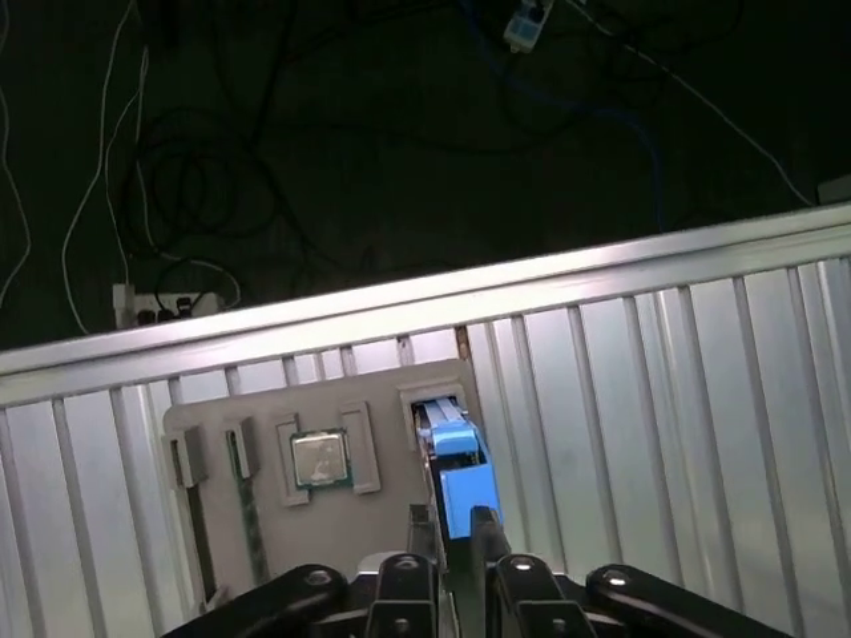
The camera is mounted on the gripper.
(1) Would moving the gripper leftward in the image take it from the disk toward the processor?
Solution: Yes
(2) If the arm carries something sideways from the disk to the processor, which direction does it move across the picture, right or left?
Solution: Left
(3) If the camera fired its flash, would the disk catch more of that light than the processor?
Solution: Yes
